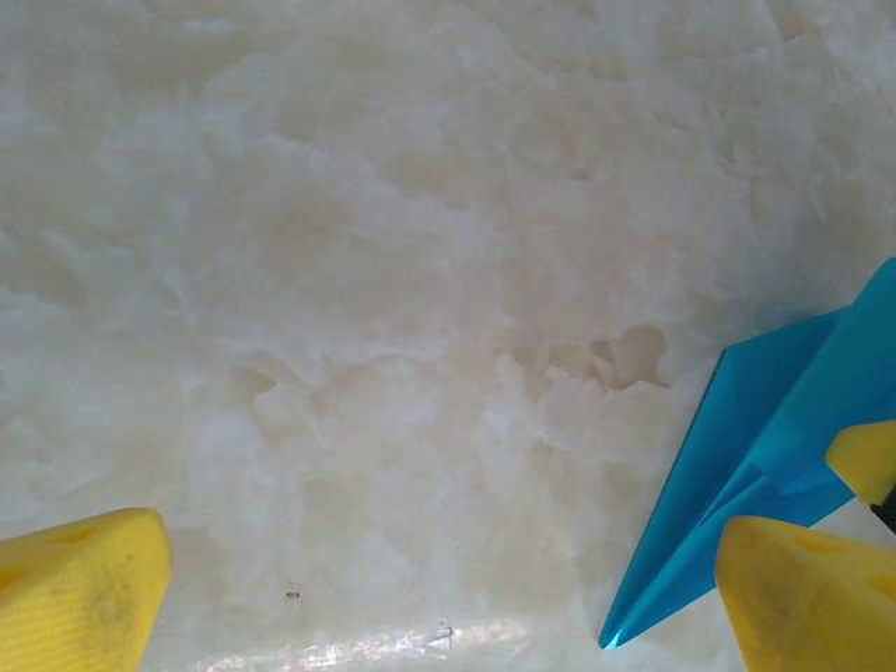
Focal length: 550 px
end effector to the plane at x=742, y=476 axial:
11 centimeters
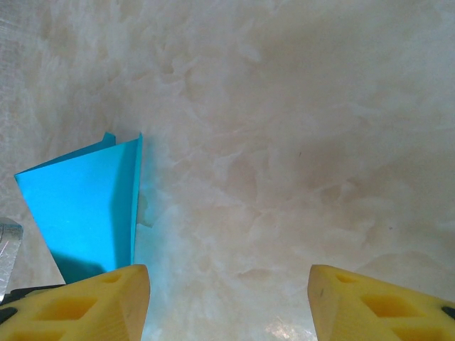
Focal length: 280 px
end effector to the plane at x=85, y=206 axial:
10 centimeters
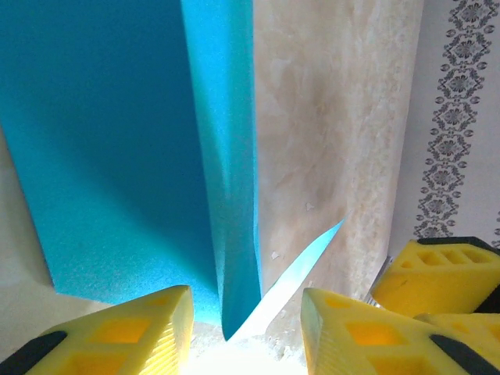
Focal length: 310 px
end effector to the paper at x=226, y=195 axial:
5 centimeters
